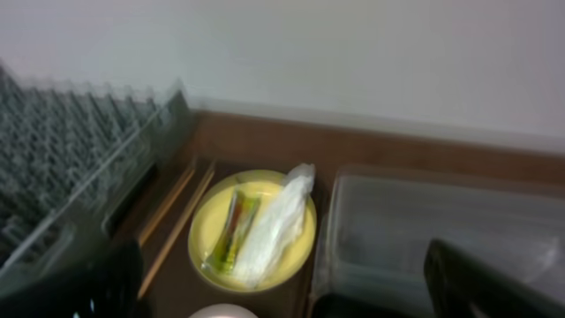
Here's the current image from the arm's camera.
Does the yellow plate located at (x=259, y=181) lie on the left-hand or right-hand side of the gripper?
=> left
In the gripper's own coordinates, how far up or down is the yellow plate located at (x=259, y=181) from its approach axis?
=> down 17.5 cm
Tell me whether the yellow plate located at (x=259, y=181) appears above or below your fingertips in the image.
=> above
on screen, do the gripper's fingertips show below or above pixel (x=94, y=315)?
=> above
